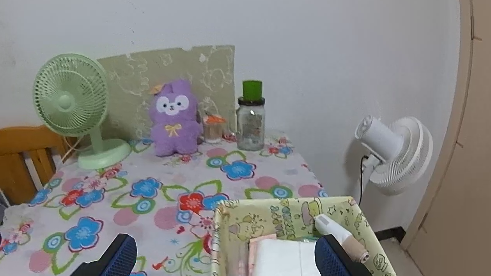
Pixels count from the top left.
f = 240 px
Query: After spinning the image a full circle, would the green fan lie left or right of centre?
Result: left
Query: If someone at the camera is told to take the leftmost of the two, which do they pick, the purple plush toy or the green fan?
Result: the green fan
